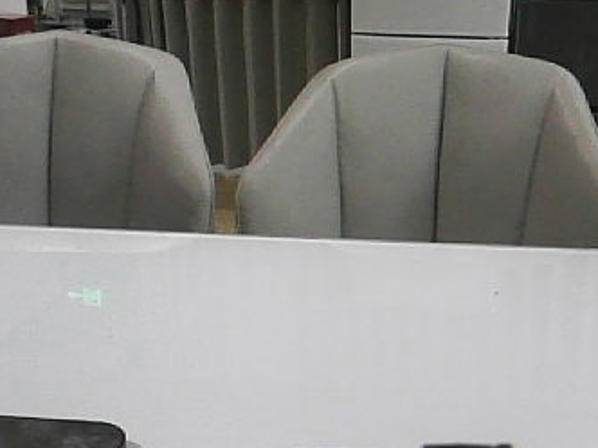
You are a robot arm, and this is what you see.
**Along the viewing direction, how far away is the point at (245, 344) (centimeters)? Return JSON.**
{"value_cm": 66.1}

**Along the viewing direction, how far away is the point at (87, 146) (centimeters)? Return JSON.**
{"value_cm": 122.8}

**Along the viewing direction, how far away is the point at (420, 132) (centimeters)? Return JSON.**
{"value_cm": 116.8}

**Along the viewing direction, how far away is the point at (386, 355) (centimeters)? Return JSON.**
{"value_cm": 63.6}

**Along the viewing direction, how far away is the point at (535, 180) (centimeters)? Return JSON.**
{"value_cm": 108.4}

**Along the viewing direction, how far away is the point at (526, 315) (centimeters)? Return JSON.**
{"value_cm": 69.7}

